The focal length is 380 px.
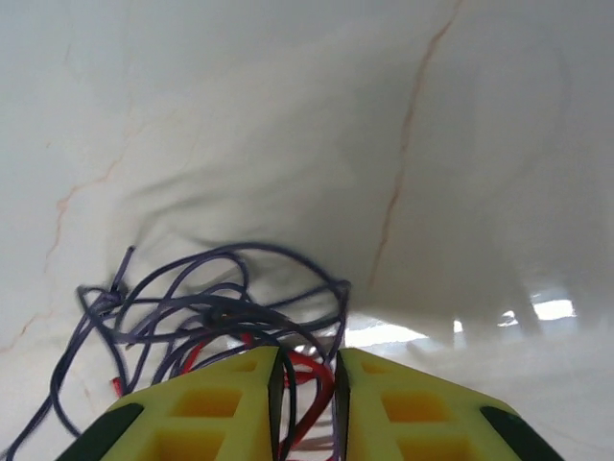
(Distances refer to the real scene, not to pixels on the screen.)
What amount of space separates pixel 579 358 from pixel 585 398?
0.039 ft

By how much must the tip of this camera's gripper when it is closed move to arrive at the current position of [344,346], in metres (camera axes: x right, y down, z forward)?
(0.010, 0.000, 0.017)

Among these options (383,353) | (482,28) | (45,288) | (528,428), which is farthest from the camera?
(45,288)

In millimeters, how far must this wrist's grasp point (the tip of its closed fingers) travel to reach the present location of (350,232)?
35

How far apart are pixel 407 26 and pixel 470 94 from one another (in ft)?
0.068

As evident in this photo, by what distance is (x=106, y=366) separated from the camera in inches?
5.46

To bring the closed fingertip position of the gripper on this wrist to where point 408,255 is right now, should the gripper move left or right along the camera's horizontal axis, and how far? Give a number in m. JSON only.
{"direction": "right", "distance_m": 0.025}

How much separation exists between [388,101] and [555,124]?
0.120ft

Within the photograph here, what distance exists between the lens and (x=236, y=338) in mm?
118

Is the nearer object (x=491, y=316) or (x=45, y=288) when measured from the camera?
(x=491, y=316)

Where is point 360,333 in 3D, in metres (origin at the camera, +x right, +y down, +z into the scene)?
(0.016, 0.030, 0.108)

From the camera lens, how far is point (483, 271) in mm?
94

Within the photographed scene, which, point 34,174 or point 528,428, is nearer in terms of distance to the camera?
point 528,428

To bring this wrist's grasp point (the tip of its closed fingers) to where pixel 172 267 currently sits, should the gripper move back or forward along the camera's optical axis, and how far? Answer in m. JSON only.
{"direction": "forward", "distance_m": 0.024}

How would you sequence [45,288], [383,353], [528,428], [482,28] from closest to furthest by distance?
1. [528,428]
2. [482,28]
3. [383,353]
4. [45,288]

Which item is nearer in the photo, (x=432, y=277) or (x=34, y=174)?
(x=432, y=277)

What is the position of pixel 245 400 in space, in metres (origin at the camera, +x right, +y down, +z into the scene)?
(-0.011, 0.030, 0.066)

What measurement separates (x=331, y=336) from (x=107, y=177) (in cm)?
8.3

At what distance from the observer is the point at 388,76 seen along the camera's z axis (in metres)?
0.087

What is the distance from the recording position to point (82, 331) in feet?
0.448

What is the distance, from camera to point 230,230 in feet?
0.357

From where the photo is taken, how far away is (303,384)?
0.117 meters

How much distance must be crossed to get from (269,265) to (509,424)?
69 millimetres

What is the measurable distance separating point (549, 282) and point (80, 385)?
0.539 ft

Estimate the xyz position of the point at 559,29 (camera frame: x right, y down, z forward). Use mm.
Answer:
(52, -41, 76)

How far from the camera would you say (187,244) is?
11.4cm

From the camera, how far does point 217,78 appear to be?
0.097m
